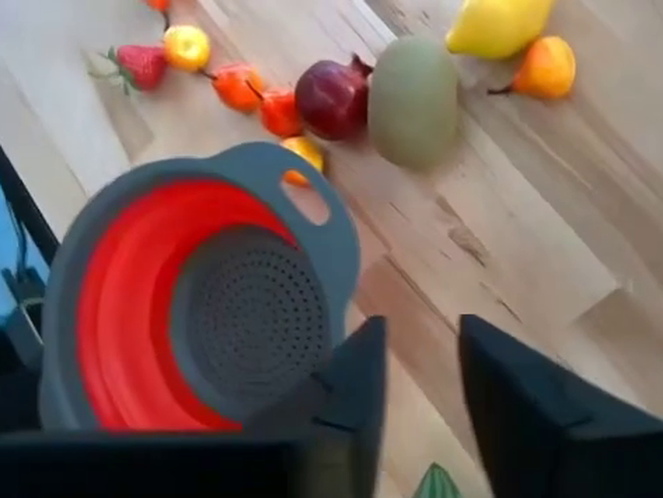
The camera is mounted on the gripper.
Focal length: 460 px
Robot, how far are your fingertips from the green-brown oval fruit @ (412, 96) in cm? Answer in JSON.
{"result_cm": 16.8}
